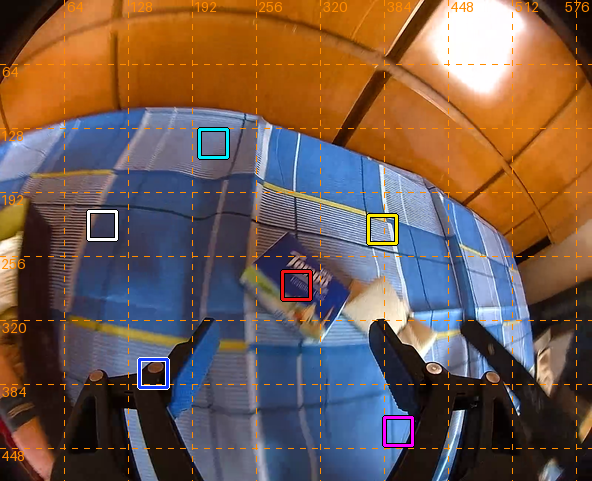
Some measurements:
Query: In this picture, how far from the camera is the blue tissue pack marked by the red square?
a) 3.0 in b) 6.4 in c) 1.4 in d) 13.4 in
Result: b)
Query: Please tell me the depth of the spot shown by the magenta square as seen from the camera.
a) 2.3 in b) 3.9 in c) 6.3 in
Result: c)
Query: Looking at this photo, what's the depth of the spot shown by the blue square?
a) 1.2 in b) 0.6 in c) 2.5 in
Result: c)
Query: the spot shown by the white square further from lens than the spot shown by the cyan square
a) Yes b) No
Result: b)
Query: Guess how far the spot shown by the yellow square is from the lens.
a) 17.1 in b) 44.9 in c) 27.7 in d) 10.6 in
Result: d)
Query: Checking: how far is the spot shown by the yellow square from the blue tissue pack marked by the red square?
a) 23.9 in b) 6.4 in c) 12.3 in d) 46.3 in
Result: b)
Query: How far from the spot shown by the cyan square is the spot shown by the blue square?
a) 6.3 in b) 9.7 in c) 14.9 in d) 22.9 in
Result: b)
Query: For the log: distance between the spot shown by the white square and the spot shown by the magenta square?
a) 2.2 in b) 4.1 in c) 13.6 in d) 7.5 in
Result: c)
